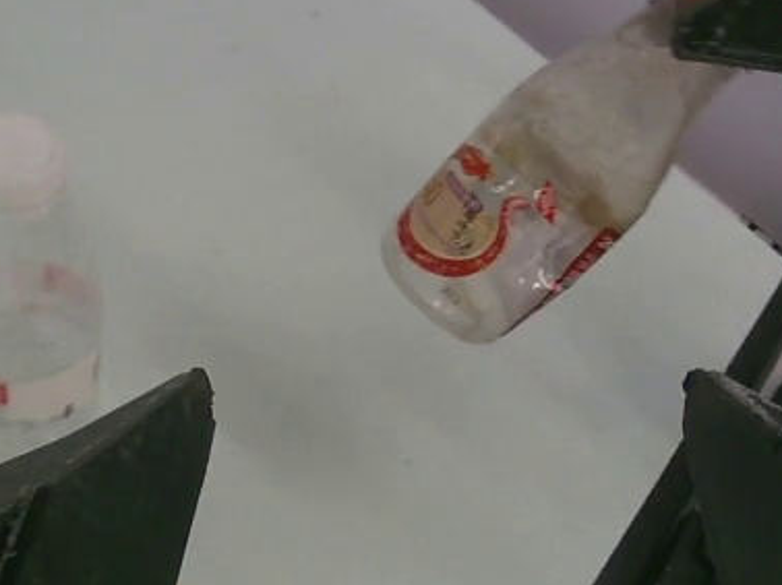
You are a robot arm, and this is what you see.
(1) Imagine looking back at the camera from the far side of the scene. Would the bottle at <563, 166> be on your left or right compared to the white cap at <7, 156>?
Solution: left
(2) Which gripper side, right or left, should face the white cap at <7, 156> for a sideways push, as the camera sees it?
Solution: left
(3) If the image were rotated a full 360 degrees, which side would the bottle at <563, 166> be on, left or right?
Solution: right
